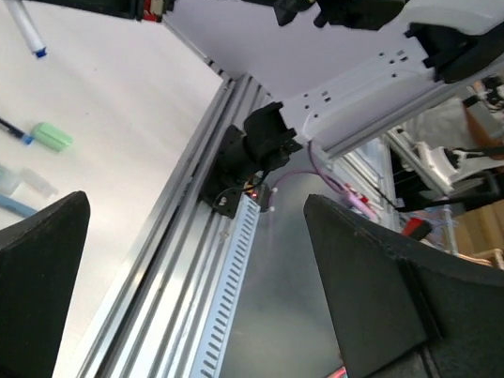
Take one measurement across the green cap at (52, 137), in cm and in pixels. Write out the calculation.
Actual span ≈ 4.5 cm
Endpoints: (34, 127), (69, 146)
Span in the image = √((69 − 34)² + (146 − 127)²) = 40 px
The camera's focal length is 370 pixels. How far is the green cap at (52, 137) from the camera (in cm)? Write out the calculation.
Depth = focal length × actual span / span in the image = 370 × 4.5 / 40 = 41.6 cm
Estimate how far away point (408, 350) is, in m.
0.080
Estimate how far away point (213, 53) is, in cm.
86.3
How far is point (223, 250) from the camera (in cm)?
54.7
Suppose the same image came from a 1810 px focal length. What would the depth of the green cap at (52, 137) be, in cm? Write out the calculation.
Depth = focal length × actual span / span in the image = 1810 × 4.5 / 40 = 203.6 cm
